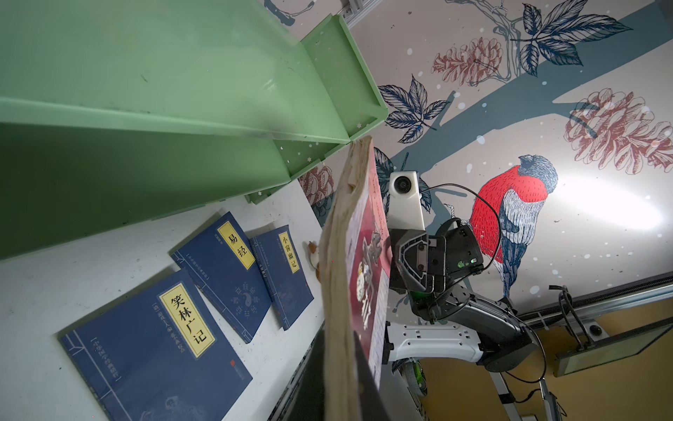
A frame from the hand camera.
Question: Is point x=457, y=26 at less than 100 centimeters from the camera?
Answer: yes

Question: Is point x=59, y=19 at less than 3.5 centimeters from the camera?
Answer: no

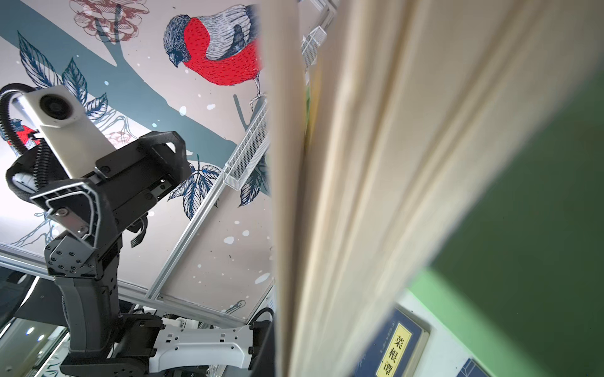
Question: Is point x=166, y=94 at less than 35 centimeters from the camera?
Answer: no

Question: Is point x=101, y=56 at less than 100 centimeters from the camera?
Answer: yes

